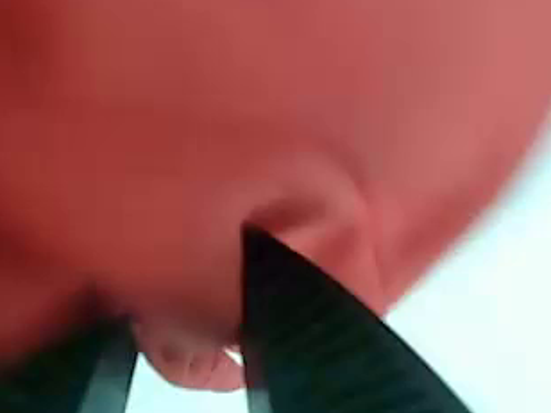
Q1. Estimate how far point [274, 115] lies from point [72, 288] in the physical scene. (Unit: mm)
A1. 42 millimeters

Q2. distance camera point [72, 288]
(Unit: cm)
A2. 11.5 centimeters

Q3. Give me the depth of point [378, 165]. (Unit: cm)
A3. 14.0 centimeters

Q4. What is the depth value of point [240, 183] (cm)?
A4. 13.0 centimeters

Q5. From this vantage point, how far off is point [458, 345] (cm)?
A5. 15.7 centimeters

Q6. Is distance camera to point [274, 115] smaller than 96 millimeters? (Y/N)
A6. N

